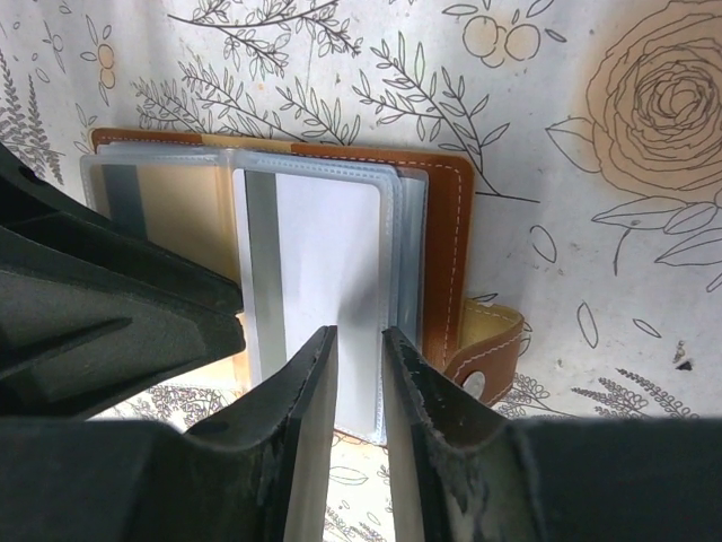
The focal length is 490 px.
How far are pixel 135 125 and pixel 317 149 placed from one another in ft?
0.30

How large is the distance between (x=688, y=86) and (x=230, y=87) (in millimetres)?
132

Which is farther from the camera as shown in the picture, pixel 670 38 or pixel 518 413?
pixel 518 413

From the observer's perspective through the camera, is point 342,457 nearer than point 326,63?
No

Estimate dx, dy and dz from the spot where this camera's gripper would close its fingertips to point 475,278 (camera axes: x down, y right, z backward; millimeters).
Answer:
(-18, 34, 8)

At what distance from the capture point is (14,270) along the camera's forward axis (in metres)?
0.12

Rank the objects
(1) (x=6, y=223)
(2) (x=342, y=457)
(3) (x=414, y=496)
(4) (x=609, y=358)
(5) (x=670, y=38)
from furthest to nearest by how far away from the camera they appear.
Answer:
(2) (x=342, y=457), (1) (x=6, y=223), (4) (x=609, y=358), (5) (x=670, y=38), (3) (x=414, y=496)

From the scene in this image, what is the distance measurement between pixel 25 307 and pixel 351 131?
10.5cm

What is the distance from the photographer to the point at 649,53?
0.343 ft

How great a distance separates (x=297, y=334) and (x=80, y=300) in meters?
0.07

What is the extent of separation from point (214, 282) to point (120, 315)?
0.04m

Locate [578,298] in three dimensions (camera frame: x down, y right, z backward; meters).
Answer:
(0.007, 0.057, -0.128)

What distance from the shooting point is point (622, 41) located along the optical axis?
0.349 ft

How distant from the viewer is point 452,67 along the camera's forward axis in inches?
4.98

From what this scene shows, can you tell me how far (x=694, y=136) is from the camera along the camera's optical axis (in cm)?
10.5

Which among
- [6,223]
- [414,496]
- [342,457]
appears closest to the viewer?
[414,496]

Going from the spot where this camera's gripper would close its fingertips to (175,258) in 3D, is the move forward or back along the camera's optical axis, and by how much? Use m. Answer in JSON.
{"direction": "forward", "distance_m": 0.022}

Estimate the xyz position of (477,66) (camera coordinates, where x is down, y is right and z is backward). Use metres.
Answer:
(-0.052, 0.029, -0.123)

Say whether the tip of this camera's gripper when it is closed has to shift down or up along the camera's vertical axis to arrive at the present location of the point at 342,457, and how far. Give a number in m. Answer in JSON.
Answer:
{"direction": "down", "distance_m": 0.055}

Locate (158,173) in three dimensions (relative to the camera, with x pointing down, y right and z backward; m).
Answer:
(-0.036, -0.075, -0.179)

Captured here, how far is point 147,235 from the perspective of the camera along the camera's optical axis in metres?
0.19

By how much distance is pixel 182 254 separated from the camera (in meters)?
0.19

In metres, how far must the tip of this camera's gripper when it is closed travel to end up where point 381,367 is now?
0.01

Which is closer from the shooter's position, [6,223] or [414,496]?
[414,496]

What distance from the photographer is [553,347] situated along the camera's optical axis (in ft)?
0.45

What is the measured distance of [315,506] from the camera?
0.09m
